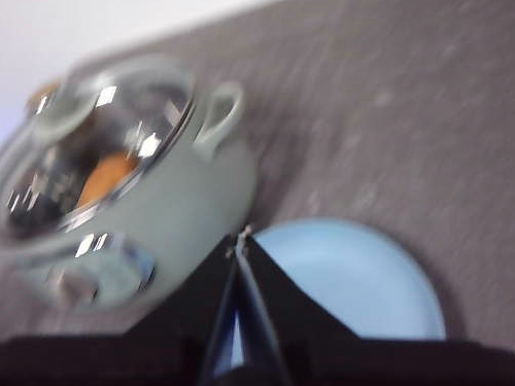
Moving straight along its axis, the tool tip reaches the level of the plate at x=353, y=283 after 177 mm.
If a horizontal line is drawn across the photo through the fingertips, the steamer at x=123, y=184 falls above it.
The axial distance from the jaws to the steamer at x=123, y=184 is 198 mm.
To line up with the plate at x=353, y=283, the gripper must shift right.
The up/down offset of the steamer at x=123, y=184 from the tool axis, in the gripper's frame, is 71 mm down.
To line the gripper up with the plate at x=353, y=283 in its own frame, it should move 88 mm right and 144 mm down.
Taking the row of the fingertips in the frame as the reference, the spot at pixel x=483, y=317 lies below it.
